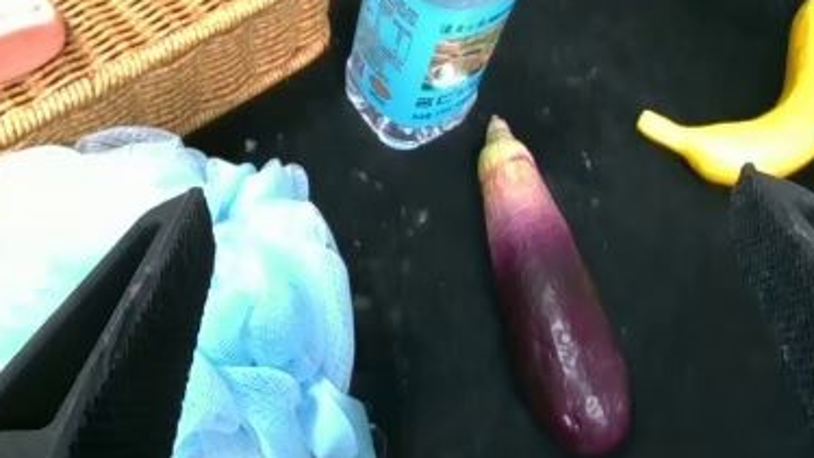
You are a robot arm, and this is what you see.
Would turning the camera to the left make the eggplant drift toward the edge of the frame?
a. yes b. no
a.

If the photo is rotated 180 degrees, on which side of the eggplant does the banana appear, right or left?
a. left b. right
a.

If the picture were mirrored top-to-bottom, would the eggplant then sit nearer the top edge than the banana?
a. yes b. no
a.

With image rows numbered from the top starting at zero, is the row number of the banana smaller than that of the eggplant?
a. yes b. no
a.

